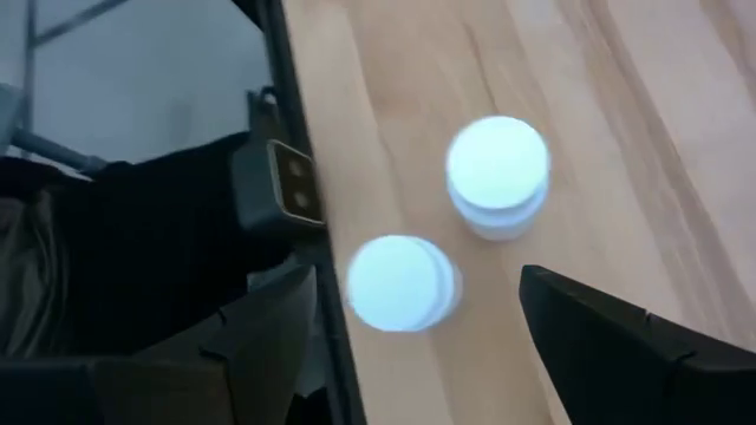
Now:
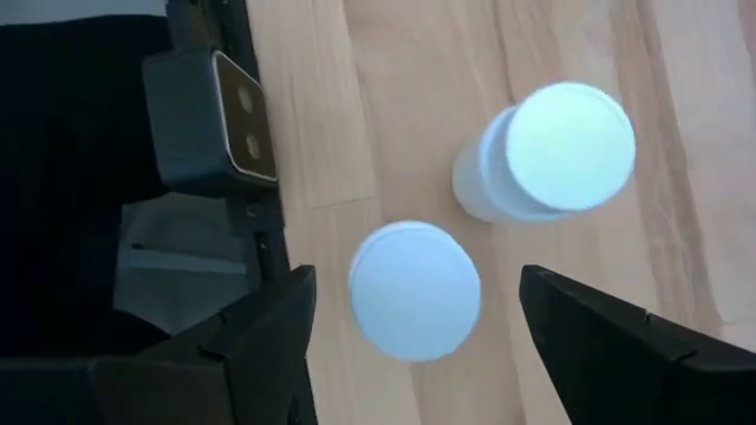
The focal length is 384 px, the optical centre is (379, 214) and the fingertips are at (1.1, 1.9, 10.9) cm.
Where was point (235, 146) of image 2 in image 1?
[287, 200]
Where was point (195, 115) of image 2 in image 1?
[260, 182]
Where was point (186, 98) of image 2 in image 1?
[254, 173]
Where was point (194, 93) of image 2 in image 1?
[259, 169]
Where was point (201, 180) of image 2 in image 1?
[267, 225]
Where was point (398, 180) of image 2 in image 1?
[418, 215]
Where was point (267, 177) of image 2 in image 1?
[313, 221]
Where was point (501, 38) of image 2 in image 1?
[492, 98]
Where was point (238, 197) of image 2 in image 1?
[301, 240]
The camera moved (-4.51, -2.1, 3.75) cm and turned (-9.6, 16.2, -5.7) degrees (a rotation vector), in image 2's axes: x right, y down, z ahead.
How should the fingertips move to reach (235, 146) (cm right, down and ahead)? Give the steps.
In image 1: (287, 200)
Lens distortion: small
With the camera's turn undone = (287, 200) rotated by (9.6, -16.2, 5.7) degrees = (162, 112)
Shift in x = 162 - 235 = -73 px
Pixels from centre = 162 - 379 = -217 px
Depth = (focal length × move right - pixels from centre × move ahead) / shift = (384 × (-4.51) - (-217) × 3.75) / (-73) = (-1731.84 - (-813.75)) / (-73) = -918.09 / (-73) = 12.6 cm
Right of the camera = (x - centre x) × depth / focal length = (235 - 379) × 12.6 / 384 = -4.7 cm
Down from the camera = (y - centre y) × depth / focal length = (146 - 214) × 12.6 / 384 = -2.2 cm
Offset = (right, down, depth) - fingertips = (-4.7, -2.2, 12.6) - (1.1, 1.9, 10.9) = (-5.8, -4.1, 1.7) cm
Between the fingers? no
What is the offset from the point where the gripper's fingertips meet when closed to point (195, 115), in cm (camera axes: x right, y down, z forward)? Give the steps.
In image 1: (260, 182)
Lens distortion: small
With the camera's turn undone = (260, 182) rotated by (9.6, -16.2, 5.7) degrees = (127, 86)
Shift in x = 127 - 195 = -68 px
Pixels from centre = 127 - 379 = -252 px
Depth = (focal length × move right - pixels from centre × move ahead) / shift = (384 × (-4.51) - (-252) × 3.75) / (-68) = (-1731.84 - (-945)) / (-68) = -786.84 / (-68) = 11.6 cm
Right of the camera = (x - centre x) × depth / focal length = (195 - 379) × 11.6 / 384 = -5.6 cm
Down from the camera = (y - centre y) × depth / focal length = (115 - 214) × 11.6 / 384 = -3.0 cm
Offset = (right, down, depth) - fingertips = (-5.6, -3.0, 11.6) - (1.1, 1.9, 10.9) = (-6.7, -4.9, 0.7) cm
Between the fingers? no
